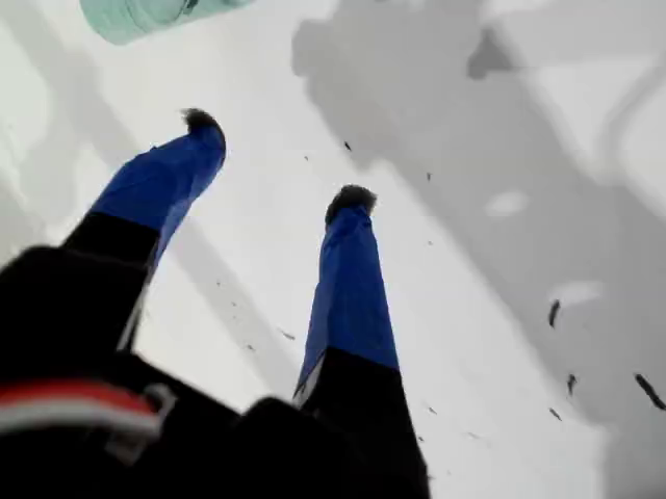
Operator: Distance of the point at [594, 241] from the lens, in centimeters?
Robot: 17.4 cm
